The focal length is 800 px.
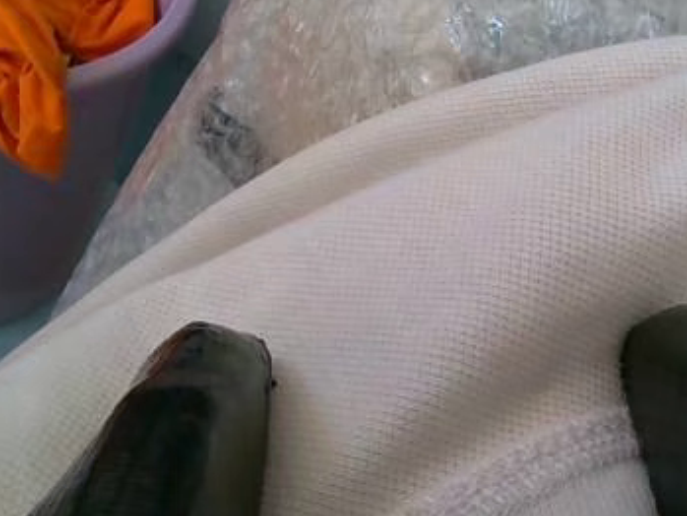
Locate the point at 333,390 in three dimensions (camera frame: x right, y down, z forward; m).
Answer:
(-0.001, 0.016, 0.094)

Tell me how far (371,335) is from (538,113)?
41mm

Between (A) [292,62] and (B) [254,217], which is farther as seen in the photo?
(A) [292,62]

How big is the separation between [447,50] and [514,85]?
30 millimetres

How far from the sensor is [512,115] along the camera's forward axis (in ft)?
0.375

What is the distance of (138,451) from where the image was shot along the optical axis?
68mm

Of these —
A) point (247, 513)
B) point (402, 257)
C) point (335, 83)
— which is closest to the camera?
point (247, 513)

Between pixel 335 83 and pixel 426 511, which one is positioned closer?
pixel 426 511

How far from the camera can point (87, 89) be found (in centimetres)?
45.0

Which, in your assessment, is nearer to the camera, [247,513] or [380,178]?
[247,513]

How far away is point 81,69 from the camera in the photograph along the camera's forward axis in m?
0.448

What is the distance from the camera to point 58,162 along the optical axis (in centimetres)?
45.2

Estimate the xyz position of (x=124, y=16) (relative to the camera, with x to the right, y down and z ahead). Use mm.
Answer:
(-130, -144, 496)

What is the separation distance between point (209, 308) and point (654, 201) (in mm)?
60

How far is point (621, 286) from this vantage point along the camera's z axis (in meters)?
0.093

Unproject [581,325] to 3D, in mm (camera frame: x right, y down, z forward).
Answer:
(28, 8, 92)

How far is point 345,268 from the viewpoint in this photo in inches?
4.17

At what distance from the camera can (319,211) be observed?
0.117m

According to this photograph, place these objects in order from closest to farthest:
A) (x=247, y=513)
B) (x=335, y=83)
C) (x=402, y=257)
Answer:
(x=247, y=513), (x=402, y=257), (x=335, y=83)

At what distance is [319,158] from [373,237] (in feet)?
0.069

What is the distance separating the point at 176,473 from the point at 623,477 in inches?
1.98

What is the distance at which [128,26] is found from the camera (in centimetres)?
49.0
